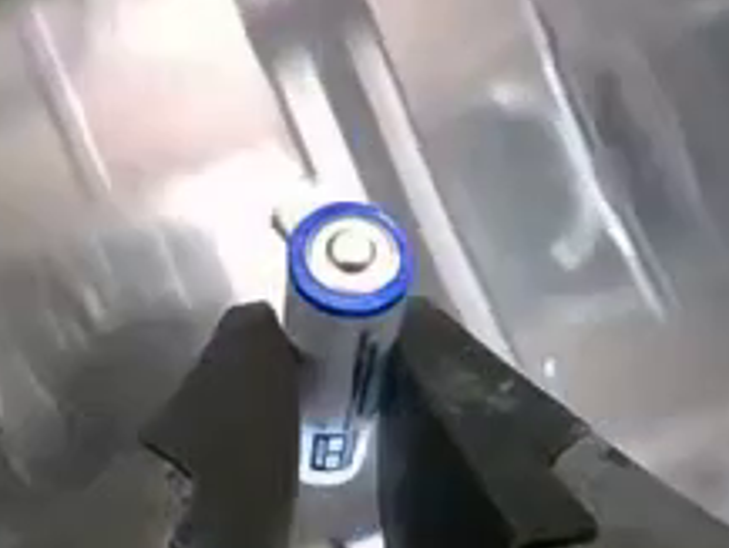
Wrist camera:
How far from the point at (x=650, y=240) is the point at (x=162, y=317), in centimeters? 9.4 cm.
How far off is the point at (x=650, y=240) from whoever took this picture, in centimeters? 21.8 cm.
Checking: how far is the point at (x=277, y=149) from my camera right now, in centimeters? 20.7 cm.
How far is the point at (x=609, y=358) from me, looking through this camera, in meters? 0.214 m.
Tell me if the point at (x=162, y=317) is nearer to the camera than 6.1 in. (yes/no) No.
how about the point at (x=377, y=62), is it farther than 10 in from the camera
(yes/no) No.
